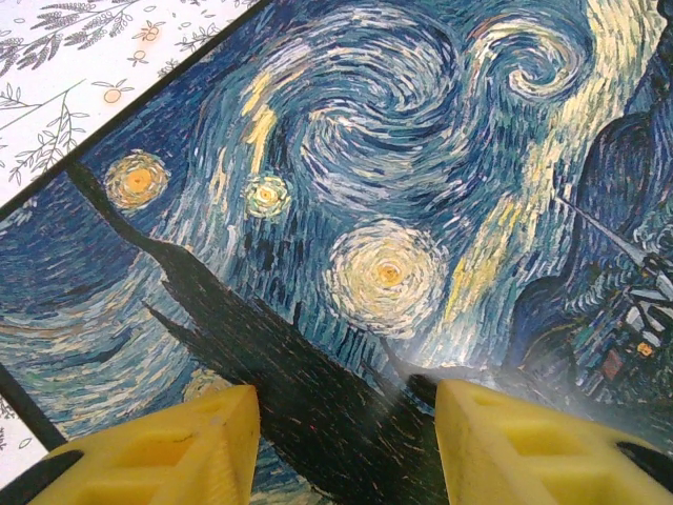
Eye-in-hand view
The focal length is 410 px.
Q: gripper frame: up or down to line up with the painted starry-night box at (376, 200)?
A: Up.
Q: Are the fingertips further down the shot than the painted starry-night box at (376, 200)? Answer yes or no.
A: Yes.
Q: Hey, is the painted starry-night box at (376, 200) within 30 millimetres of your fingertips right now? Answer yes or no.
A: No.
